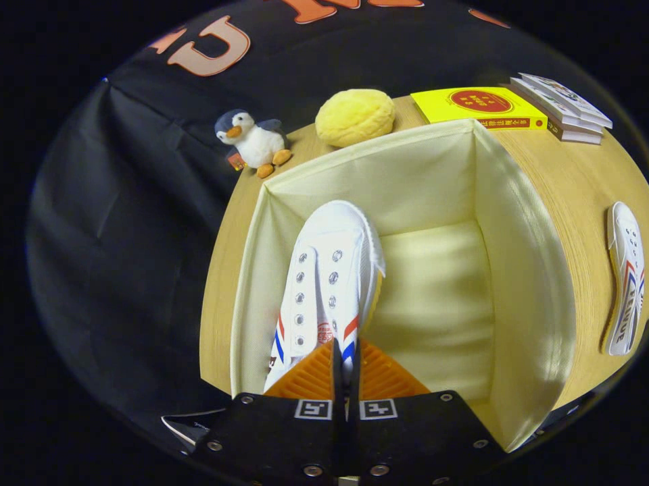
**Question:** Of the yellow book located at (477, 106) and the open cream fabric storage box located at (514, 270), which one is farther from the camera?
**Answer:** The yellow book

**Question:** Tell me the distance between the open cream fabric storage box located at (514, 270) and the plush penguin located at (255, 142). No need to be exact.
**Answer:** 56 centimetres

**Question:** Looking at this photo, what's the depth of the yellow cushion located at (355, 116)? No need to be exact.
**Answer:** 33 centimetres

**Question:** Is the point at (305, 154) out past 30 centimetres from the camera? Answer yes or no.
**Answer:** Yes

